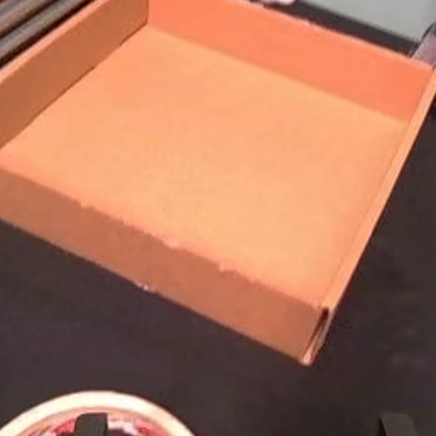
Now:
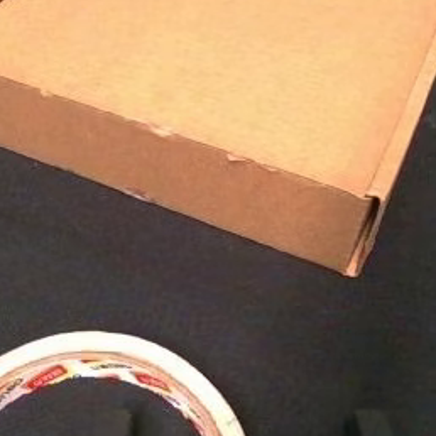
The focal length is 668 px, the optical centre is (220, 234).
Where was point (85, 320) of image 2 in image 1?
[101, 382]
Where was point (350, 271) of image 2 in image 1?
[305, 359]
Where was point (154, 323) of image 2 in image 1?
[154, 389]
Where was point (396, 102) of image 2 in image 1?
[352, 224]
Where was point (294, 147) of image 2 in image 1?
[270, 256]
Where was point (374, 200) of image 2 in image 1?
[325, 310]
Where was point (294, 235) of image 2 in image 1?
[265, 329]
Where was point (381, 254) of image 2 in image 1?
[329, 347]
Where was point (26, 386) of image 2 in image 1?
[53, 431]
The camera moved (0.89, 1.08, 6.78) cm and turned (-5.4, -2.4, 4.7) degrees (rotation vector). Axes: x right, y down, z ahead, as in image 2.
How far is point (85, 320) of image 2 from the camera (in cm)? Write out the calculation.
Match in image 1: (101, 382)
Lens distortion: small
Corrected for the turn = (101, 382) rotated by (5.4, 2.4, -4.7) degrees = (141, 324)
Parallax in x = 141 - 85 = 56 px
Pixels from centre = 141 - 220 = -79 px
Depth = (focal length * move right - pixels from centre * move ahead) / parallax = (668 * 0.89 - (-79) * 6.78) / 56 = (594.52 - (-535.62)) / 56 = 1130.14 / 56 = 20.2 cm
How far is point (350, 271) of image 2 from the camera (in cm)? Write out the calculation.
Match in image 1: (305, 359)
Lens distortion: small
Corrected for the turn = (305, 359) rotated by (5.4, 2.4, -4.7) degrees = (340, 287)
Parallax in y = 287 - 271 = 16 px
Pixels from centre = 287 - 234 = 53 px
Depth = (focal length * move down - pixels from centre * move ahead) / parallax = (668 * 1.08 - 53 * 6.78) / 16 = (721.44 - 359.34) / 16 = 362.1 / 16 = 22.6 cm
